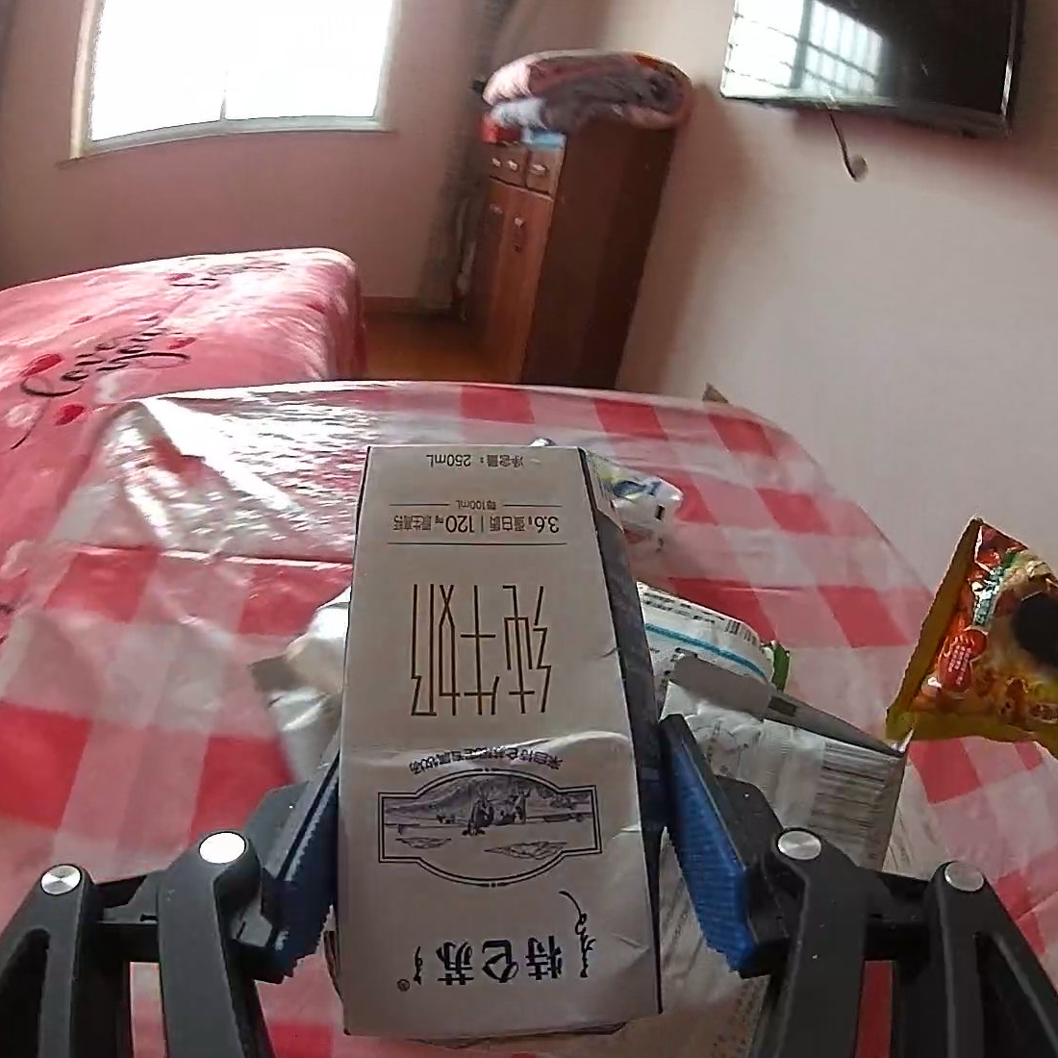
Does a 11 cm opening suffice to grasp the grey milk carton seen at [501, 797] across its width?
Yes
